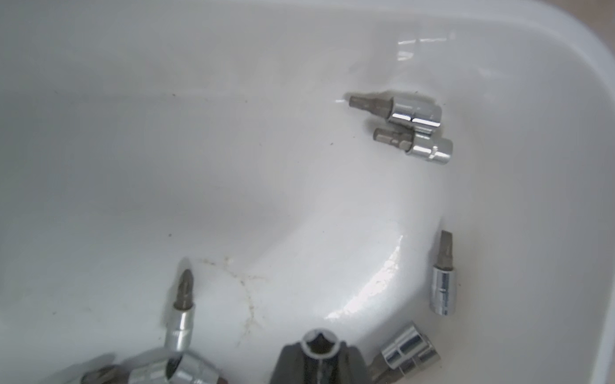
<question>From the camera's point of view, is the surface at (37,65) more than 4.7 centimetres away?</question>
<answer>yep</answer>
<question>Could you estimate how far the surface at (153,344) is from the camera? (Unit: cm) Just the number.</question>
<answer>13.7</answer>
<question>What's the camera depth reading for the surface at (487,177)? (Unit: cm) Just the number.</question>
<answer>13.8</answer>
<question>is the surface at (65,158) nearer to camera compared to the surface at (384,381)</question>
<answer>yep</answer>
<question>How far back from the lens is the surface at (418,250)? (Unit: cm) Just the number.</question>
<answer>14.2</answer>
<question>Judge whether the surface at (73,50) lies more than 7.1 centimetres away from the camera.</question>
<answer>yep</answer>
